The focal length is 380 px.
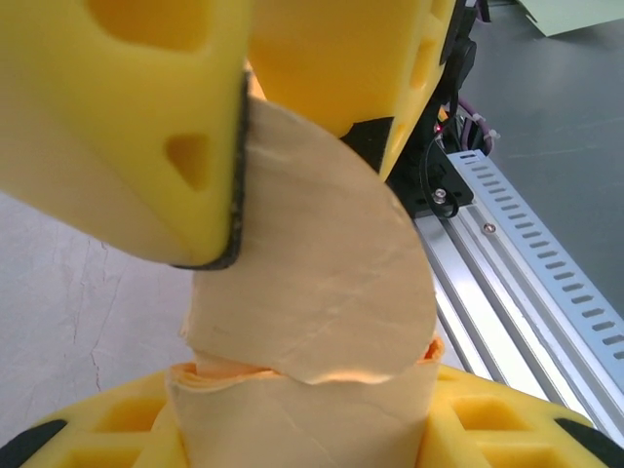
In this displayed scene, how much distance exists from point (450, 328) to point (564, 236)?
14.9 cm

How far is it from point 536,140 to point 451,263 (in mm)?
211

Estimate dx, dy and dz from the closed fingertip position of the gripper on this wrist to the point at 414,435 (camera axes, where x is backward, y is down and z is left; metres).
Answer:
(0.032, -0.003, -0.017)

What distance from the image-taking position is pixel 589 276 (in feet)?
1.017

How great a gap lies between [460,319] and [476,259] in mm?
60

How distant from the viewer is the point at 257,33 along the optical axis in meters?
0.078

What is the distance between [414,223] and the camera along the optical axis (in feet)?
1.128

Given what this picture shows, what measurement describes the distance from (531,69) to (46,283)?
610 mm

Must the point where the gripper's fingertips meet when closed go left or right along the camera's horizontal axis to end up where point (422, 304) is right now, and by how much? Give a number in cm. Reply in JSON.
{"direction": "right", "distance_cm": 1.6}

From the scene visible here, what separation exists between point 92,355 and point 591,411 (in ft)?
1.095

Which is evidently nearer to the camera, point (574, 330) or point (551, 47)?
point (574, 330)

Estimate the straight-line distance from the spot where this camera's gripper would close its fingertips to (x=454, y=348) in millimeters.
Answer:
211

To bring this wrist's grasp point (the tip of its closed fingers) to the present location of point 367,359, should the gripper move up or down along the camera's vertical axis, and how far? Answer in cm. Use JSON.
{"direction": "up", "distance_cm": 1.7}

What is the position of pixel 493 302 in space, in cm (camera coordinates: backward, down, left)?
(-29.3, 5.2, -14.4)

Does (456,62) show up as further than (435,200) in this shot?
No

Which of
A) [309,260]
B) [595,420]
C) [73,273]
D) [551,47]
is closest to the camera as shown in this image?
[309,260]

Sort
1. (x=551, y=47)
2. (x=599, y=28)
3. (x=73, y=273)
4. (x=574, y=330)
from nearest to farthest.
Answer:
1. (x=574, y=330)
2. (x=73, y=273)
3. (x=551, y=47)
4. (x=599, y=28)

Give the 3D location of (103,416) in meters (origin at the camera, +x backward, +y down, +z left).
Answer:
(-0.062, 0.030, 0.033)

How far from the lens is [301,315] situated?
2.17 inches

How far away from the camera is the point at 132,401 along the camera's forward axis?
0.221ft

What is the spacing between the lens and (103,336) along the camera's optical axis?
0.272 meters

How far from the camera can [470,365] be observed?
10.35 inches

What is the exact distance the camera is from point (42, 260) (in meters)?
0.311

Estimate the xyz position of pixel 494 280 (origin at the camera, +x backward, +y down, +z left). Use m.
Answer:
(-0.306, 0.036, -0.151)

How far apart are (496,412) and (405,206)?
0.960 feet

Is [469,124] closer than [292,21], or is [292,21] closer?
[292,21]

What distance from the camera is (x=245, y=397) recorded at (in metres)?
0.055
